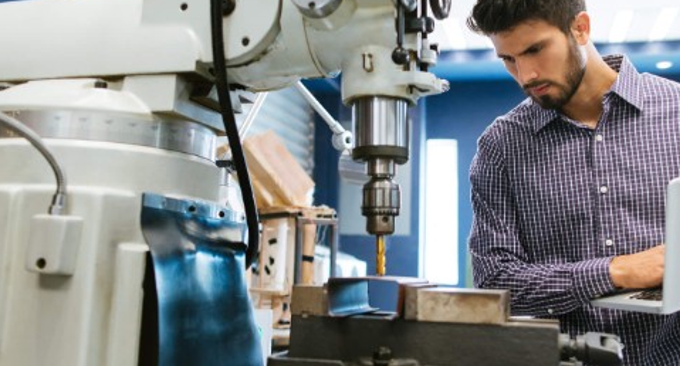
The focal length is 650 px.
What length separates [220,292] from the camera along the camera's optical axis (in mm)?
896

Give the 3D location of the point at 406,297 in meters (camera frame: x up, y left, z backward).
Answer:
(-0.12, -0.07, -0.71)

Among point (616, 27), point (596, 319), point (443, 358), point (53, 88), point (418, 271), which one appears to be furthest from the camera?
point (418, 271)

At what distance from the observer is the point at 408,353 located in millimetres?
709

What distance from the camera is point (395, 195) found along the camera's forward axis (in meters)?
0.79

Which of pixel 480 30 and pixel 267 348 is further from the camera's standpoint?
pixel 267 348

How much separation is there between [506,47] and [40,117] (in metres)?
0.90

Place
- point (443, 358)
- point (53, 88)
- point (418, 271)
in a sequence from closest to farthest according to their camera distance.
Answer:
point (443, 358) → point (53, 88) → point (418, 271)

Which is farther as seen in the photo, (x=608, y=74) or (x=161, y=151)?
(x=608, y=74)

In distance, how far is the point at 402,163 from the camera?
2.68 ft

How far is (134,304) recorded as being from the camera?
75 cm

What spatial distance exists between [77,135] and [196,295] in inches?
9.4

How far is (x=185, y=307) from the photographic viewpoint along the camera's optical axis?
795mm

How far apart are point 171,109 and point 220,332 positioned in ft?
0.97

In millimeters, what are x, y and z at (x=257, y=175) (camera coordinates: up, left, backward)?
(34, 336, -2735)

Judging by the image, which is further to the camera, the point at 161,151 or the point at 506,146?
the point at 506,146

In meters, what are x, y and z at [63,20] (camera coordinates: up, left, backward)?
(0.22, 0.37, -0.89)

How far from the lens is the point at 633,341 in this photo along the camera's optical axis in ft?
3.88

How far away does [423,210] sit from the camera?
5410 millimetres

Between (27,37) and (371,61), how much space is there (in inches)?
18.3

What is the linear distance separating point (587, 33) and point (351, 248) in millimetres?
4341

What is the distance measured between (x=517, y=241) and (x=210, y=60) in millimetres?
750

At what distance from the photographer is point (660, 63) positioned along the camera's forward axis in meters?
4.62
